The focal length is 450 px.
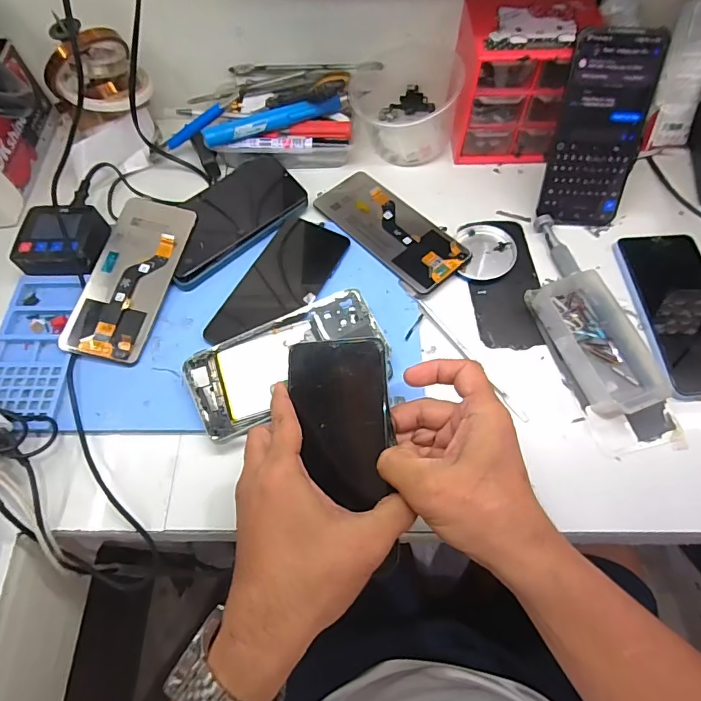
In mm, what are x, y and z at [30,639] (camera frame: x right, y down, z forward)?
(-250, 226, 353)

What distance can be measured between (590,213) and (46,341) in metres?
0.544

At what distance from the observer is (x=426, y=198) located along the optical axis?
494mm

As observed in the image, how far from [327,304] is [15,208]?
363mm

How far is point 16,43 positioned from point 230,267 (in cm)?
34.4

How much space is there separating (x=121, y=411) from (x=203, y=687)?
225mm

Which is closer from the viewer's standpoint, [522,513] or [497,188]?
[522,513]

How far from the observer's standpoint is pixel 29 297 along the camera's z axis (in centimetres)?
42.7

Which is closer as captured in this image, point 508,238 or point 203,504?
point 203,504

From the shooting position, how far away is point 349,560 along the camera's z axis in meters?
0.250

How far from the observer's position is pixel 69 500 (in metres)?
0.356

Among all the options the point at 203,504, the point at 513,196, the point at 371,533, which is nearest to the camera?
the point at 371,533

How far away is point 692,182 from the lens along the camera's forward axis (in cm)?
49.3

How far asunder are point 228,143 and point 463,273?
0.282 m

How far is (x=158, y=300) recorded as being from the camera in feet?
1.381

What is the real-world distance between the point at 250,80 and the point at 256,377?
0.359 meters

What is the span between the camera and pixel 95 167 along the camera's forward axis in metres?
0.483

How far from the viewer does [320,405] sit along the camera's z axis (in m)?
0.331

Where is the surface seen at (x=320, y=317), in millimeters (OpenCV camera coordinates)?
(-26, -29, 393)

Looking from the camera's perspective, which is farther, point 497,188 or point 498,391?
point 497,188

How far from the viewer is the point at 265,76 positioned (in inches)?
20.17

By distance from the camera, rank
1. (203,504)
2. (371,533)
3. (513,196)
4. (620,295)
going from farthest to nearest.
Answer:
(513,196)
(620,295)
(203,504)
(371,533)

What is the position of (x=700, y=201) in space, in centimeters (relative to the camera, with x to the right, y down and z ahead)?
(37.0, -15.7, 47.7)
